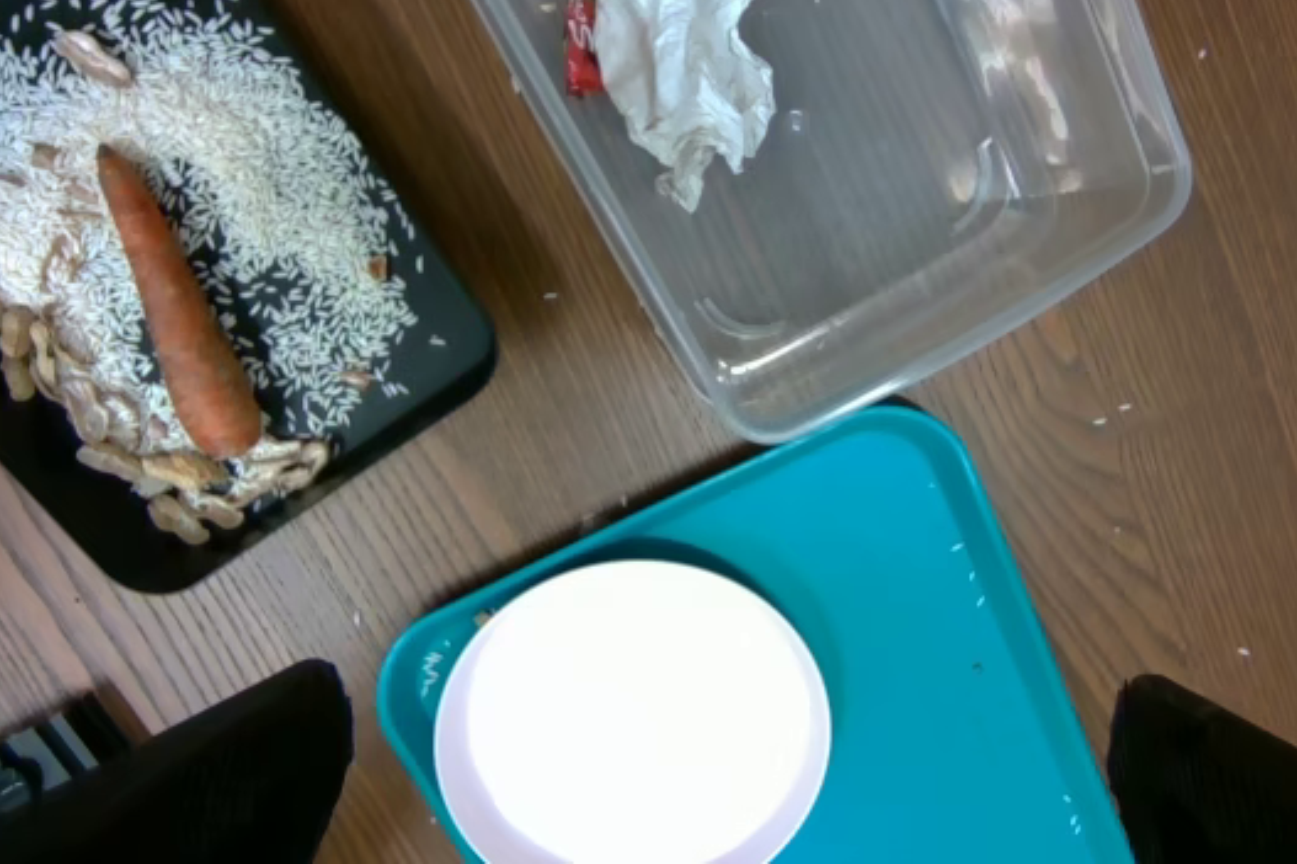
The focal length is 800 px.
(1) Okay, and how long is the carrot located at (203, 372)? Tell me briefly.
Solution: End to end, the carrot located at (203, 372) spans about 12.7 cm.
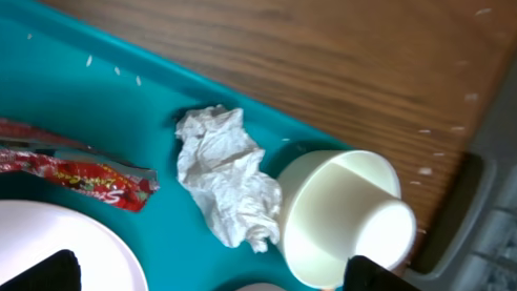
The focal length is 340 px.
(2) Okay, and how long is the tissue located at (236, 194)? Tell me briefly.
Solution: End to end, the tissue located at (236, 194) spans about 11.9 cm.
